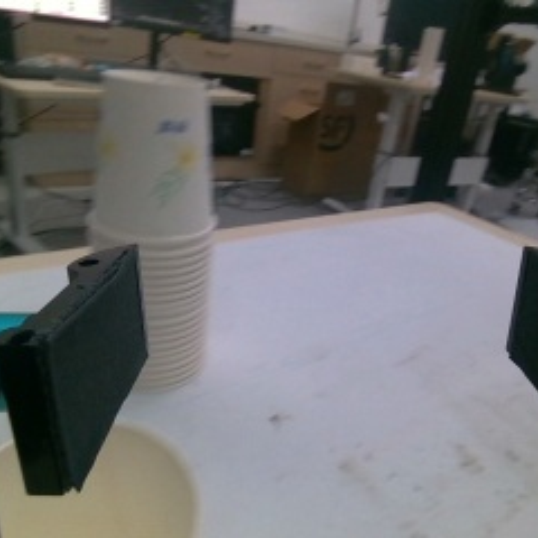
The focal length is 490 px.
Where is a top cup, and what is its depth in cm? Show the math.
Pixel: (153, 160)
Edge pixels: (99, 153), (209, 153)
Apparent size = 209 - 99 = 110 px
Actual size ≈ 5.6 cm
Depth = focal length * actual size / apparent size = 490 * 5.6 / 110 = 24.9 cm
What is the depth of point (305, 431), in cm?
28.9
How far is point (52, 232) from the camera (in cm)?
199.2
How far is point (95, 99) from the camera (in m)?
1.344
